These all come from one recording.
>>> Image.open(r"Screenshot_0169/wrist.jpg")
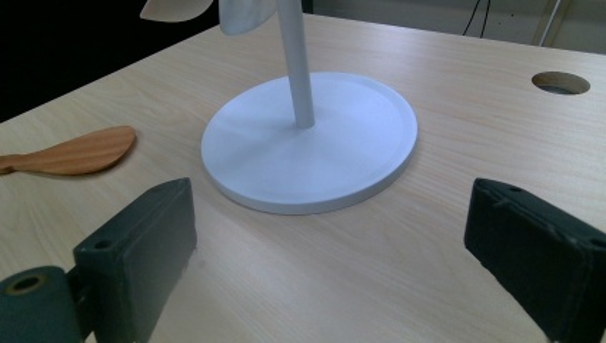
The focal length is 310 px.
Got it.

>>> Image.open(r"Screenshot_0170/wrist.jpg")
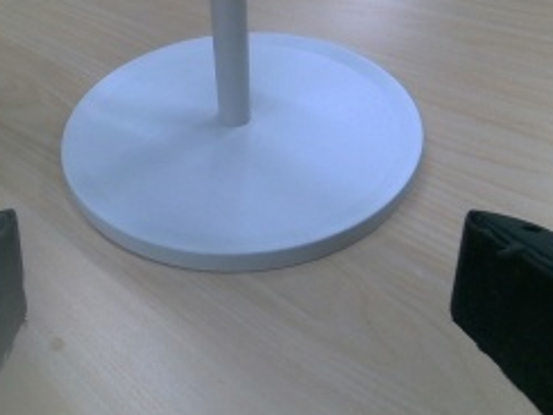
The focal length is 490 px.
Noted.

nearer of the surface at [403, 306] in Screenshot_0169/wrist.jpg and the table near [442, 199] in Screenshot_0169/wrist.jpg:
The surface at [403, 306] in Screenshot_0169/wrist.jpg
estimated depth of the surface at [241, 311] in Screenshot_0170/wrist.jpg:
21.5 cm
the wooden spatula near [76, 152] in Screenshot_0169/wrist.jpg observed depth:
32.9 cm
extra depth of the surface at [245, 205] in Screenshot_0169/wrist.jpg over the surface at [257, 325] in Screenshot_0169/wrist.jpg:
6.7 cm
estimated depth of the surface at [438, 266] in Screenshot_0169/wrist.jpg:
19.6 cm
